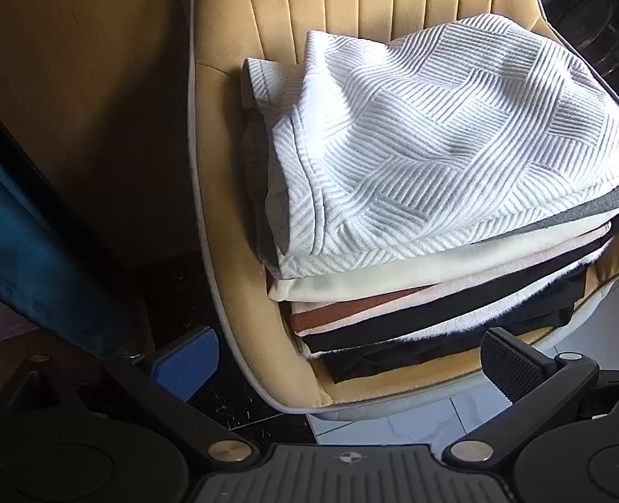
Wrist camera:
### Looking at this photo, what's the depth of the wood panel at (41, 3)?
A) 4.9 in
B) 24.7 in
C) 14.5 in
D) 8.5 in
C)

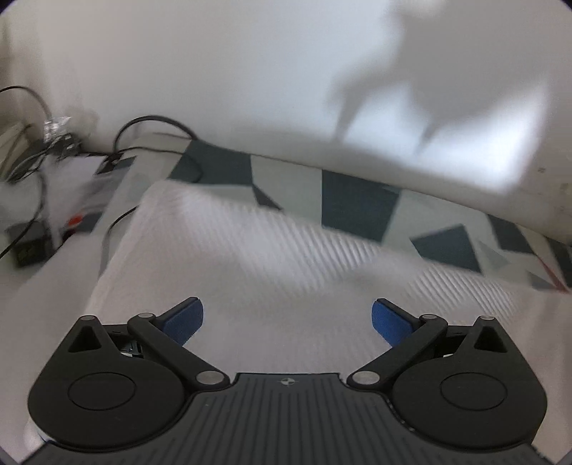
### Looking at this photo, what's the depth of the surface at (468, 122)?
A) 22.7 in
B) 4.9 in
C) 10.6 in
C)

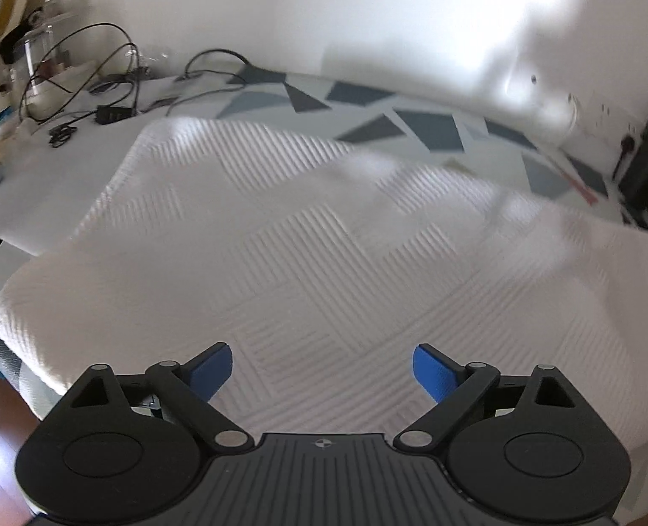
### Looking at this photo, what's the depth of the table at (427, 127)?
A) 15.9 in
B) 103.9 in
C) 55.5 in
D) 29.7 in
A)

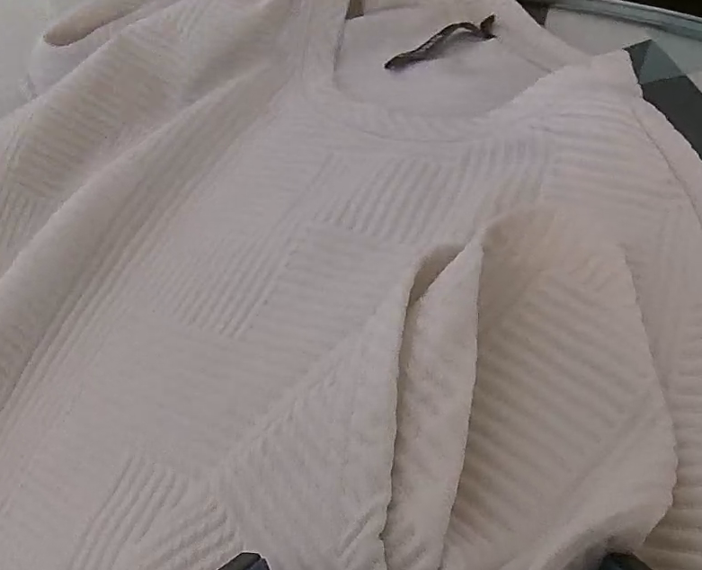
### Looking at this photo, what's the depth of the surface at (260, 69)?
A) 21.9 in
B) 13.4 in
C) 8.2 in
B)

